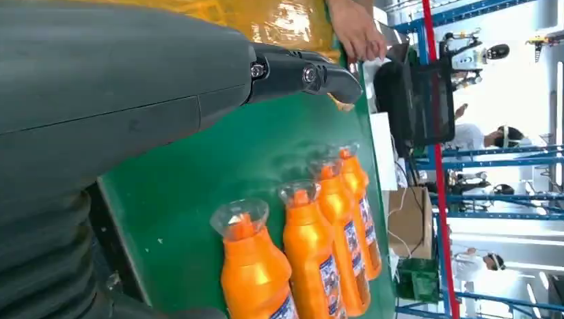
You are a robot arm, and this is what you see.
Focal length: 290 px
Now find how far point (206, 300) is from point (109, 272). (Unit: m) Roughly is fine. 0.10 m.
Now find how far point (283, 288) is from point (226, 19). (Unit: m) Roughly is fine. 0.33 m.
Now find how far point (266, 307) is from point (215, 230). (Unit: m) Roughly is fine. 0.10 m.
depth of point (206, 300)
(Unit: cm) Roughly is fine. 31 cm.
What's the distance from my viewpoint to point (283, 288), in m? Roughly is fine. 0.33 m.
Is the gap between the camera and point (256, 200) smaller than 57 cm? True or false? True.
